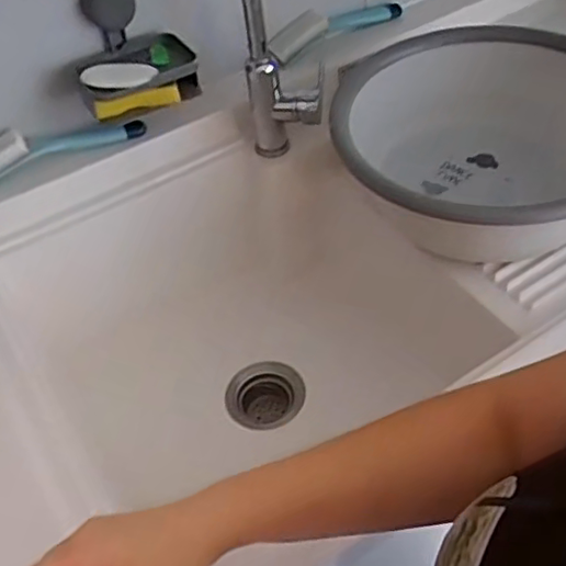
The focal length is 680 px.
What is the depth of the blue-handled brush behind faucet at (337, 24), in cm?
92.0
